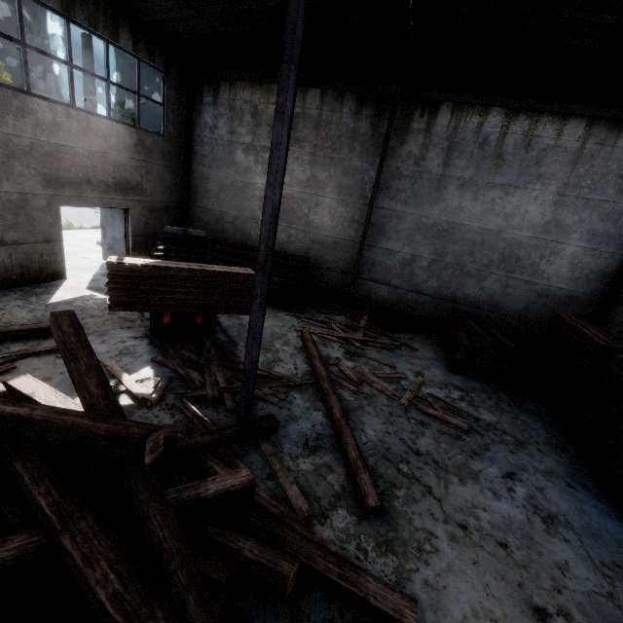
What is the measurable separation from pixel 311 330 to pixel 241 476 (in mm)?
6153

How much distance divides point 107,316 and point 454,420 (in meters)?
8.53

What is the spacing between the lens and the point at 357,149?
1083 centimetres

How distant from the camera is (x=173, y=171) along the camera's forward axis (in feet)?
41.2

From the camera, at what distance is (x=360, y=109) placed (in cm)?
1046

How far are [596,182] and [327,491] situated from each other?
36.8ft

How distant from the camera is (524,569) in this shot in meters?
3.85

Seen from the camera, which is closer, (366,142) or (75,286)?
(75,286)

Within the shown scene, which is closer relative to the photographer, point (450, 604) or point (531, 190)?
point (450, 604)

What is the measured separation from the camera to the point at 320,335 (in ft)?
30.2

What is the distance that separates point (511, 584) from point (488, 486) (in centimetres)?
148

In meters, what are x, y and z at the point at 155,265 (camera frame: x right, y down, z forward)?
(-2.93, -0.87, 5.84)

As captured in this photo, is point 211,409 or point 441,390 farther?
point 441,390

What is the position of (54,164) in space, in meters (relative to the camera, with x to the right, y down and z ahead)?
(-7.08, -4.03, 8.56)

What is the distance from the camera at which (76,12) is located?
26.5 feet

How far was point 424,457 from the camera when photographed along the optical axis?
536 cm

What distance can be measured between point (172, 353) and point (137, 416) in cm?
189

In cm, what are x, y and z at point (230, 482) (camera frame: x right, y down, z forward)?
(-84, 176, 321)

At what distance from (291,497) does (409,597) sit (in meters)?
1.67

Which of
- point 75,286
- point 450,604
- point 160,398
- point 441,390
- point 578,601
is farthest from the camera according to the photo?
point 75,286

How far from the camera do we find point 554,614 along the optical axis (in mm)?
3445

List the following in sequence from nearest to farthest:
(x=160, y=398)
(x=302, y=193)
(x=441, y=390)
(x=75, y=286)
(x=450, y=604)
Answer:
1. (x=450, y=604)
2. (x=160, y=398)
3. (x=441, y=390)
4. (x=75, y=286)
5. (x=302, y=193)

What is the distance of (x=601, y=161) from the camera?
29.1 ft
